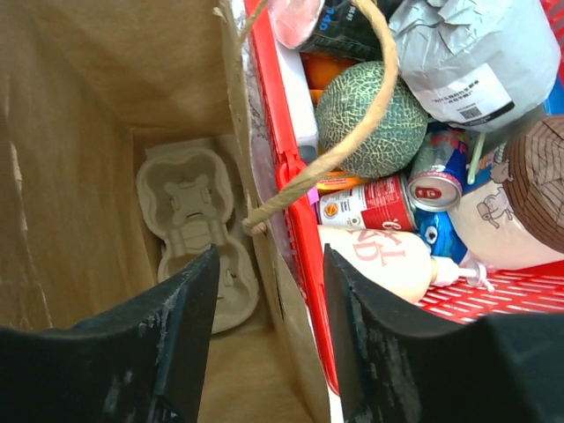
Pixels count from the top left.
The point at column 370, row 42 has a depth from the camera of 13.4 in.
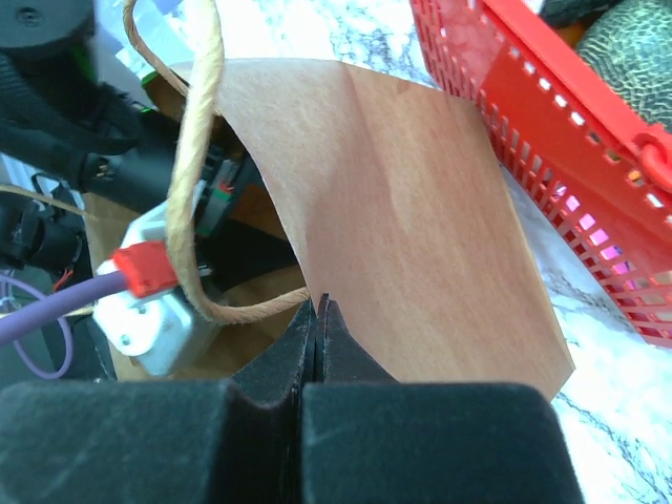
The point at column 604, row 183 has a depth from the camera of 10.2 in.
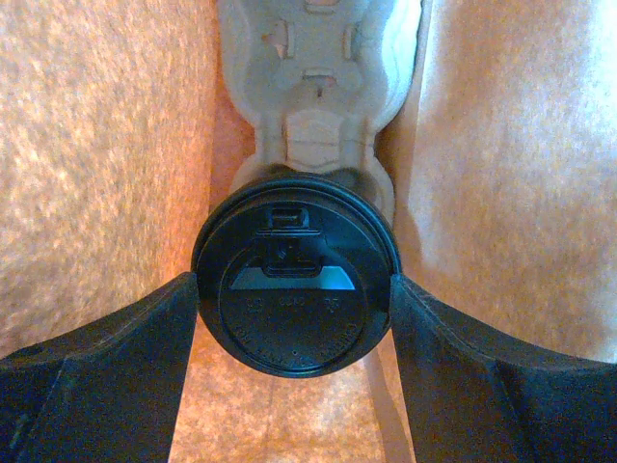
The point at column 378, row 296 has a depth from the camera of 5.6 in.
